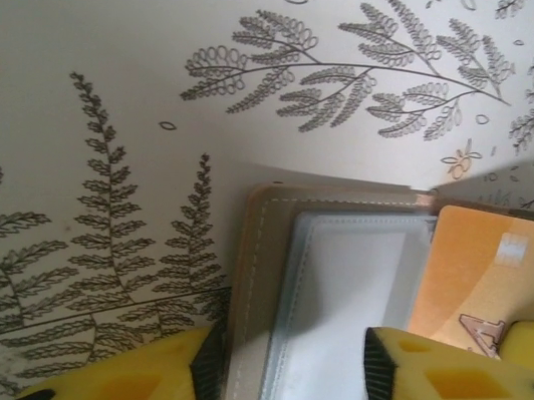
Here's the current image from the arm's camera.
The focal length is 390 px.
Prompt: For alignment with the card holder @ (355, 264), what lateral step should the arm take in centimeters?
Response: 1.8 cm to the right

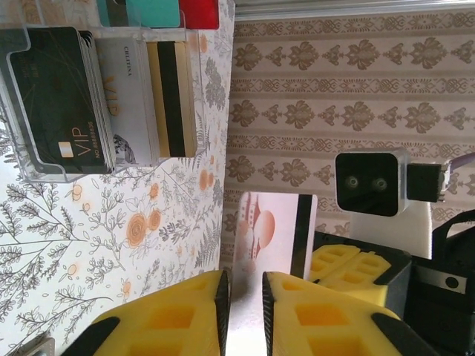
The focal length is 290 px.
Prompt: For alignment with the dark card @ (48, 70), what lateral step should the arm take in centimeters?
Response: 12.0 cm to the left

